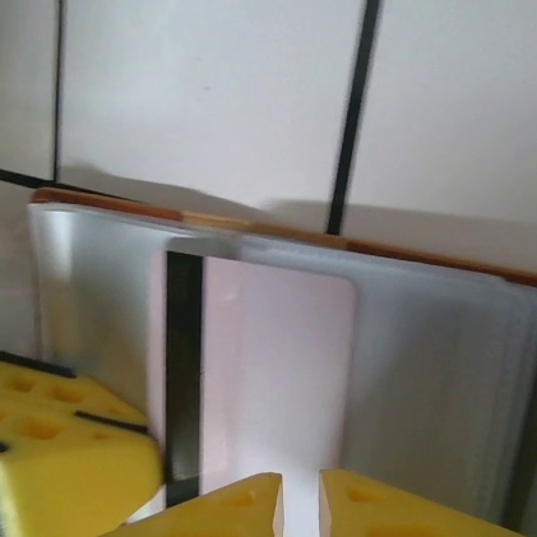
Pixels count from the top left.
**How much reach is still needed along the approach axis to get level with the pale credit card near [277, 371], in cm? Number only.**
2.2

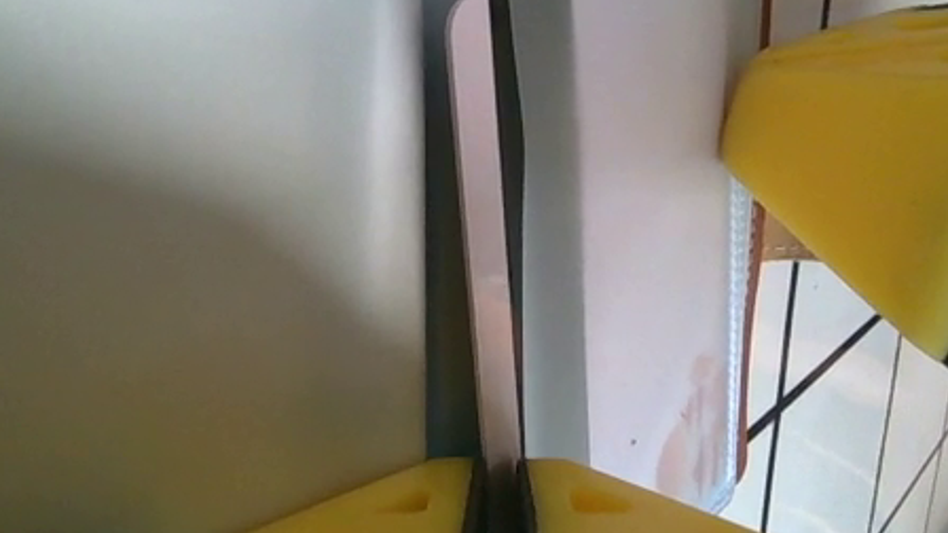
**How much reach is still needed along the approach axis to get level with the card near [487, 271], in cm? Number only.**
0.5

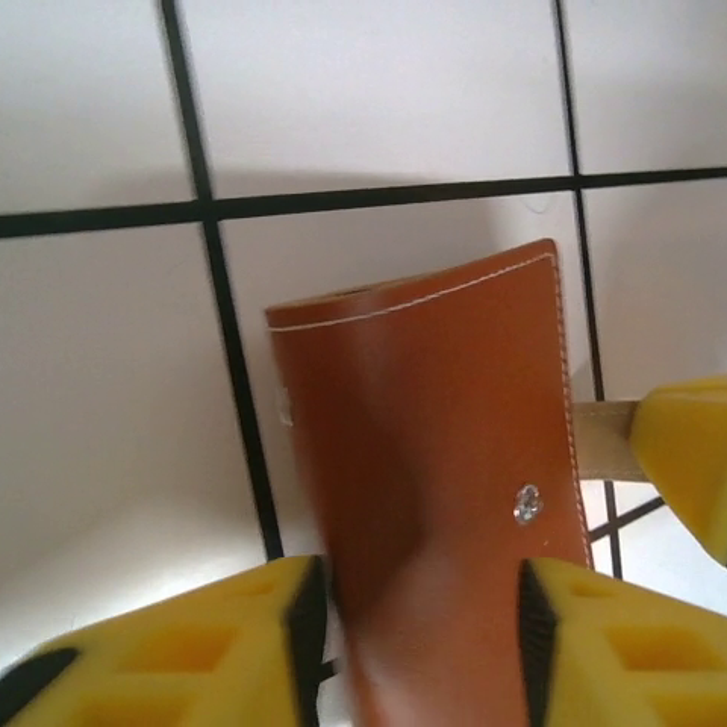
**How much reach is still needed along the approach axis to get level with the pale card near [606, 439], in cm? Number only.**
6.1

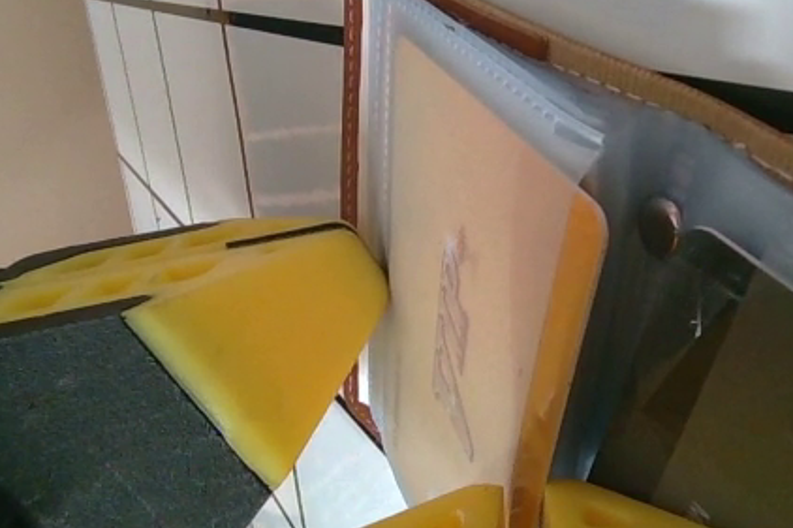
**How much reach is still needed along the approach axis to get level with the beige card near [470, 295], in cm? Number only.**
1.6

